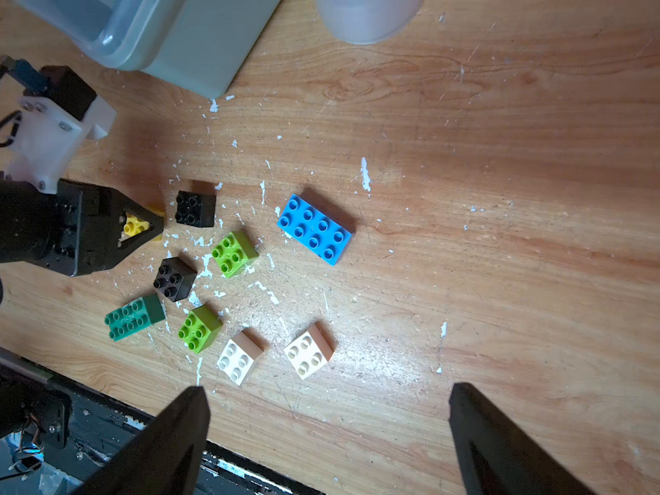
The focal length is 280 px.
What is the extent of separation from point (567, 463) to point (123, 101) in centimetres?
53.7

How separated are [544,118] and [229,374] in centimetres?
33.9

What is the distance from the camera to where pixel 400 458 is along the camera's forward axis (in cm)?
25.5

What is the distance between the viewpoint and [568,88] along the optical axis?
0.20m

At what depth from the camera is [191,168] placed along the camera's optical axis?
0.30 meters

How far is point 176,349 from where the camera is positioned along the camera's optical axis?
324 mm

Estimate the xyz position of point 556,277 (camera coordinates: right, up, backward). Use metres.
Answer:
(0.169, -0.021, -0.209)

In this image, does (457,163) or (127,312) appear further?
(127,312)

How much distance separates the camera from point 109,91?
32.4 cm

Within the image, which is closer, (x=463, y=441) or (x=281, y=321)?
(x=463, y=441)

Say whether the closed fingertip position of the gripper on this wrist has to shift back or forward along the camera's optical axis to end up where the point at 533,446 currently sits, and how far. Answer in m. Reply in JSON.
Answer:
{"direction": "back", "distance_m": 0.029}

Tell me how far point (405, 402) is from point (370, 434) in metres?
0.05

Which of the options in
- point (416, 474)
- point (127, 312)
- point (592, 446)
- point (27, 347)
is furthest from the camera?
point (27, 347)

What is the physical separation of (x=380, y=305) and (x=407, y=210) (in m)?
0.08

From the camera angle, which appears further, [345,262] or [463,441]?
[345,262]

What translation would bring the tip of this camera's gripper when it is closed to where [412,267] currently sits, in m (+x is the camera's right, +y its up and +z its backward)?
(0.071, 0.033, -0.143)

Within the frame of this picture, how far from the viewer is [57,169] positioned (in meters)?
0.21

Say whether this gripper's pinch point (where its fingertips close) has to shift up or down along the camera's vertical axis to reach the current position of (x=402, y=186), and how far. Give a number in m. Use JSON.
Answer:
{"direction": "up", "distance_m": 0.098}

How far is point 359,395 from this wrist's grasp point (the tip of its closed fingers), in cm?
18.6

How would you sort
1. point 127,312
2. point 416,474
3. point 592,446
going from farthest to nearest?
point 127,312
point 416,474
point 592,446

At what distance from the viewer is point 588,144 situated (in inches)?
7.75

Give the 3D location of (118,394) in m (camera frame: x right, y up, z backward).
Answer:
(-0.271, -0.175, -0.356)

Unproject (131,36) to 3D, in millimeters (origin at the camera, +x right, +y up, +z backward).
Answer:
(-124, 123, -170)

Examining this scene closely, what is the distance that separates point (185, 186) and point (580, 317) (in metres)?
0.37

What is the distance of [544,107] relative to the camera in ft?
0.66

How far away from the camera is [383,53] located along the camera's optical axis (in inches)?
9.12

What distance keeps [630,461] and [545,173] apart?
204 millimetres
